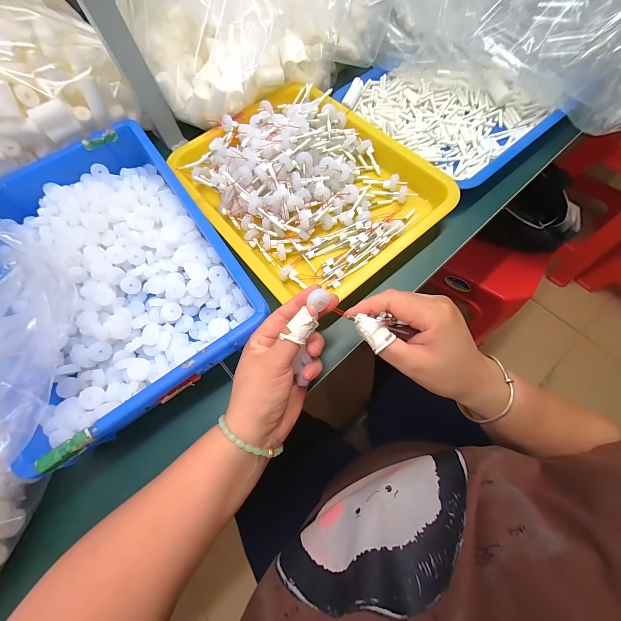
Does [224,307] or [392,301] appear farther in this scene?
[224,307]

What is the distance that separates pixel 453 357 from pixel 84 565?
308 millimetres

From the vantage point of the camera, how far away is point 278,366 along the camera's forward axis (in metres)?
0.23

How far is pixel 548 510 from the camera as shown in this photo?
0.20 metres

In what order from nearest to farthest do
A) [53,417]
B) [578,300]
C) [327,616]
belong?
[327,616] → [53,417] → [578,300]

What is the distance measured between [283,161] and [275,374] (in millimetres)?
247

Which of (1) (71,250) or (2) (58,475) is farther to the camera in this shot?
(1) (71,250)

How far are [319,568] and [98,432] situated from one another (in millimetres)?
217

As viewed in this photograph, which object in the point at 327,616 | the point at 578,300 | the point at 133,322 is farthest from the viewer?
the point at 578,300

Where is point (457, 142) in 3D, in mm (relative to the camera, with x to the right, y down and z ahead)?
(212, -241, 396)

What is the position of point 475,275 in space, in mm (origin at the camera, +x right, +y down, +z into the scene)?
(366, -79, 612)

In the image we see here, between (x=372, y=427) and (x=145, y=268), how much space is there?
19.45 inches

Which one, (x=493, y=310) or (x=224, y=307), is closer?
(x=224, y=307)

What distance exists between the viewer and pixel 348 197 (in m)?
0.35

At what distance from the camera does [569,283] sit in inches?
41.31

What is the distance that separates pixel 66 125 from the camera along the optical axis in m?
0.36

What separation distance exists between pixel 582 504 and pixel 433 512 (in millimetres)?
100

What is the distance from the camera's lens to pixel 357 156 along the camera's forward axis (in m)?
0.39

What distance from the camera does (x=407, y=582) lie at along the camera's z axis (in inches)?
7.64

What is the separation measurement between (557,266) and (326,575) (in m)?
1.28

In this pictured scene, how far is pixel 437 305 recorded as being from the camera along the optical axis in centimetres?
21.7

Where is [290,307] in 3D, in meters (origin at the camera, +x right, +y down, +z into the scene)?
(-0.018, -0.003, 0.251)

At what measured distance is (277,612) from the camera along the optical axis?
210 millimetres
